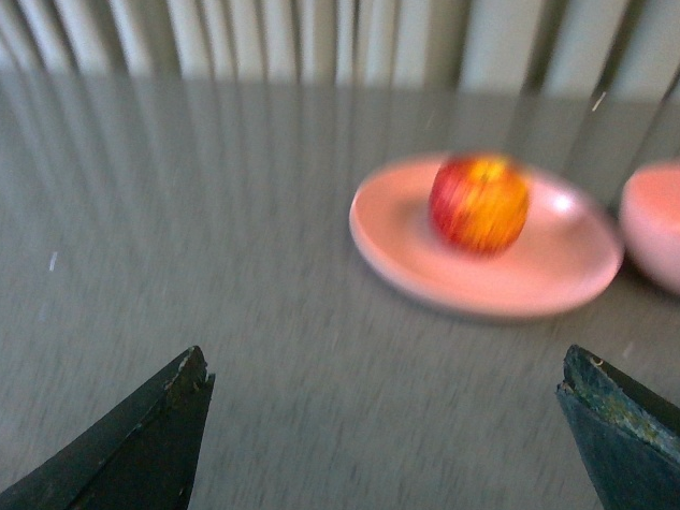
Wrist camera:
Work out how far point column 177, row 436 is from the camera's viewpoint. [centimetres] -> 8.3 centimeters
how far away is point column 177, row 436 from the apple located at column 479, row 203
[centimetres] -> 24.8 centimeters
checking depth order, point column 438, row 412 or the apple located at column 479, row 203 nearer the camera? -> Point column 438, row 412
how far is point column 301, row 166 from the bowl located at column 655, row 223 in real life
[centimetres] -> 31.2 centimeters
The bowl located at column 655, row 223 closer than 63 centimeters to the lens? -> Yep
Please estimate how far point column 163, row 307 lies from point column 459, row 360. [centimetres] -> 19.5 centimeters
